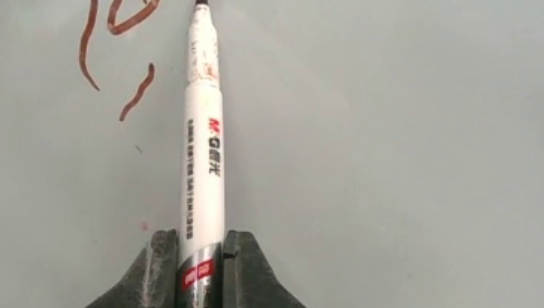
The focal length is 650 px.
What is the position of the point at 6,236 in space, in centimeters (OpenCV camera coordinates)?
(-9.7, 3.0, 23.1)

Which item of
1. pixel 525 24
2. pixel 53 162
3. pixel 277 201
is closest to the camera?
pixel 525 24

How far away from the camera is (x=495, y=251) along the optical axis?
0.17 meters

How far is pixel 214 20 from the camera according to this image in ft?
0.59

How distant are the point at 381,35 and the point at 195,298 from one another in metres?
0.09

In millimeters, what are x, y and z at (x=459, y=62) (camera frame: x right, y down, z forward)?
(46, -22, 162)

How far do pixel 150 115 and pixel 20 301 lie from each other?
0.322 ft

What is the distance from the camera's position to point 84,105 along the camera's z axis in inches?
7.94

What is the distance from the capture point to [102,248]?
0.712 ft

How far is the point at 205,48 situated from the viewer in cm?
16.0

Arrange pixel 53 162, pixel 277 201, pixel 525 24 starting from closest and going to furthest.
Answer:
pixel 525 24 → pixel 277 201 → pixel 53 162

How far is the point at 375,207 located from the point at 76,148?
9.7 cm

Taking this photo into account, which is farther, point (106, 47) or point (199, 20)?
point (106, 47)

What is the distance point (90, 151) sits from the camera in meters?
0.21

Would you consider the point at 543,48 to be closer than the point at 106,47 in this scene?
Yes

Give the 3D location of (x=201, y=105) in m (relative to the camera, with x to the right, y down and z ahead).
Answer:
(-0.016, -0.011, 0.148)

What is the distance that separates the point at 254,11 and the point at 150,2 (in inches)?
1.24

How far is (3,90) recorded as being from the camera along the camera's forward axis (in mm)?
211

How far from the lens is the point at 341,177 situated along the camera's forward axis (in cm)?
18.1

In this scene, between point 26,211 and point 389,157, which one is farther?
point 26,211

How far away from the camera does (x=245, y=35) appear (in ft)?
0.58

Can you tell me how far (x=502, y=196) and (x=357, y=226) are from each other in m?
0.04

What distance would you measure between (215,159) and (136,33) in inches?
2.54
